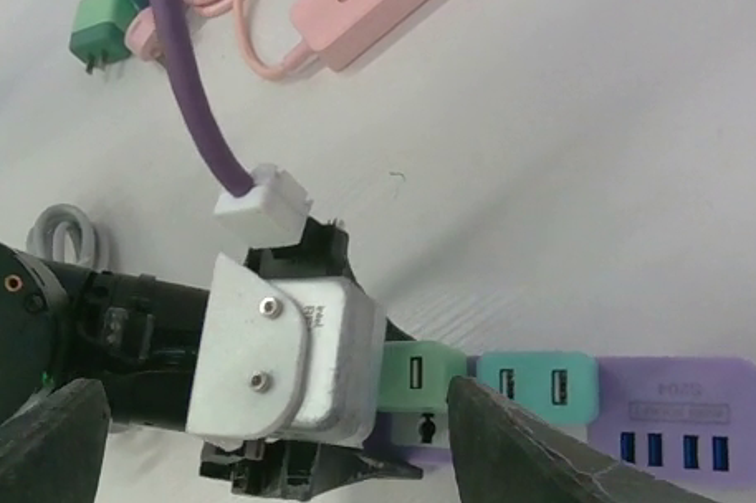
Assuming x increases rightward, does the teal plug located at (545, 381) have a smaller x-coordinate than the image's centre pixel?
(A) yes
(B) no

B

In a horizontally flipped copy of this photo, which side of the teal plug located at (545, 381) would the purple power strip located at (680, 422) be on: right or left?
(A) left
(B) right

A

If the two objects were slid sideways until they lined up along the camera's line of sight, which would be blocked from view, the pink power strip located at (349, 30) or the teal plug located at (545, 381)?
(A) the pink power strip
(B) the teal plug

A

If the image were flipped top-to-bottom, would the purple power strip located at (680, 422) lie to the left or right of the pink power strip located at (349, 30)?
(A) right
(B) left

A

